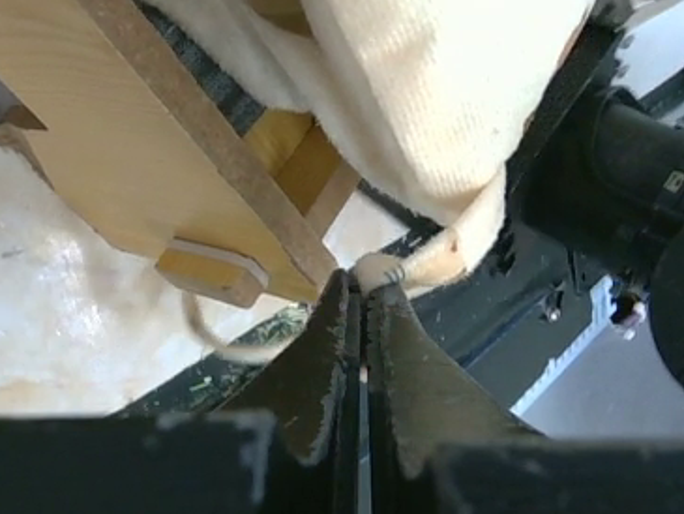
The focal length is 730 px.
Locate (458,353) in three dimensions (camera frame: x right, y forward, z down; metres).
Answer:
(0.066, 0.422, 0.055)

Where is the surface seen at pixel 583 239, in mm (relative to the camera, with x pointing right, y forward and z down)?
(85, 256, -6)

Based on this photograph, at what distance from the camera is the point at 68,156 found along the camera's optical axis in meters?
0.200

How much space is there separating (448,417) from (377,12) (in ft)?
0.231

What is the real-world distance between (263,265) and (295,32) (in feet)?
0.192

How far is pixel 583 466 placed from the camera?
0.034 metres

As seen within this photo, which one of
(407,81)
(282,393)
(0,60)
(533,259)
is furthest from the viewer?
(533,259)

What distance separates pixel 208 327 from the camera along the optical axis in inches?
11.65

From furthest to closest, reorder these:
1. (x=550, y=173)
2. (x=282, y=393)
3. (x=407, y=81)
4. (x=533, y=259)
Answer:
1. (x=533, y=259)
2. (x=550, y=173)
3. (x=407, y=81)
4. (x=282, y=393)

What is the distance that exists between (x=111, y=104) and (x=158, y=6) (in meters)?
0.025

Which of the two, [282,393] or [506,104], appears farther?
[506,104]

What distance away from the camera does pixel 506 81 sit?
0.138 metres

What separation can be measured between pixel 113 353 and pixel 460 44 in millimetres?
187

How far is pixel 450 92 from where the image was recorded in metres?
0.133

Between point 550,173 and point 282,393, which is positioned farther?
point 550,173

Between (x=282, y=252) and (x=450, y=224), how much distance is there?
0.040 meters

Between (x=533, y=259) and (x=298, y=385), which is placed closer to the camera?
(x=298, y=385)

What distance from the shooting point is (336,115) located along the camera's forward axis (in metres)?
0.158

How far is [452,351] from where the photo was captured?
1.373 feet

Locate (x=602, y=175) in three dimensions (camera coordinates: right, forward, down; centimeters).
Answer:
(8.8, 24.4, -2.8)

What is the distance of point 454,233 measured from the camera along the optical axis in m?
0.143

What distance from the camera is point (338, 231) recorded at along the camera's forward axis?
1.116 feet

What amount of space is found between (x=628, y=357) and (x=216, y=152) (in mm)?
534
